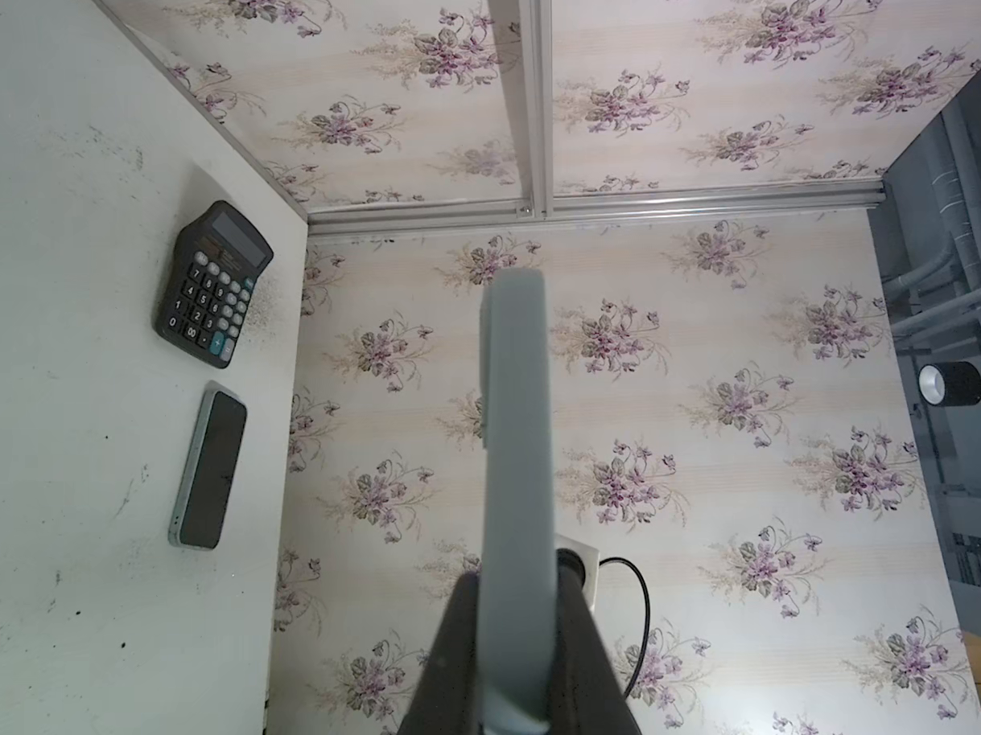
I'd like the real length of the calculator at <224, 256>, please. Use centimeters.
15 cm
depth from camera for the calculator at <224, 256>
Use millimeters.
592 mm
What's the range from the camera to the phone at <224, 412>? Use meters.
0.61 m
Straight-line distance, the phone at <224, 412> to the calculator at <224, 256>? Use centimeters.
16 cm
